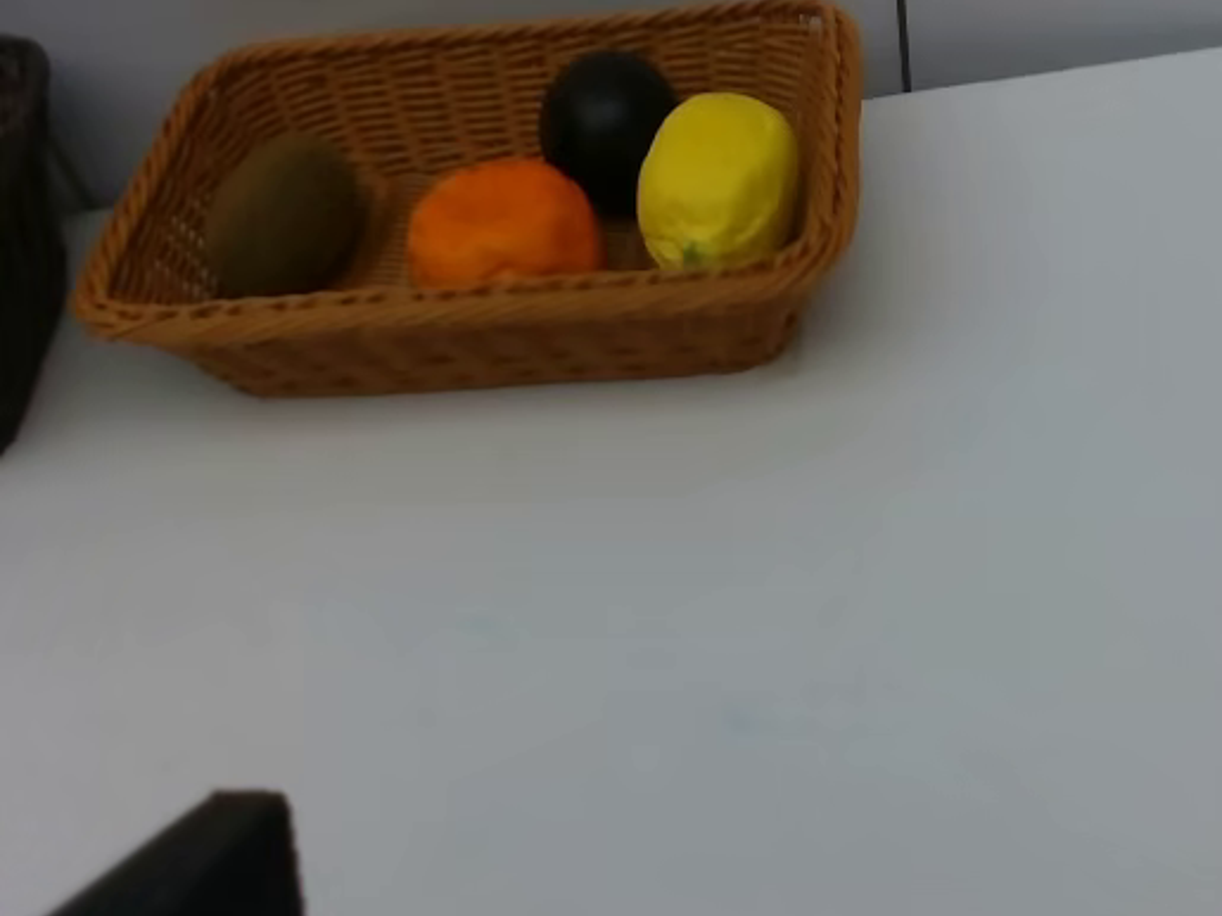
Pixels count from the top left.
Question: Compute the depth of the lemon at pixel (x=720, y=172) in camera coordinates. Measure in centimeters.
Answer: 53.8 centimeters

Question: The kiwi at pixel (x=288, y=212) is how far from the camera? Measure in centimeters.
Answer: 60.3 centimeters

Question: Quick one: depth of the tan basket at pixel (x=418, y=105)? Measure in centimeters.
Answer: 66.3 centimeters

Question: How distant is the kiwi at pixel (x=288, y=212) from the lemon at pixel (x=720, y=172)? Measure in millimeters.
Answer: 193 millimeters

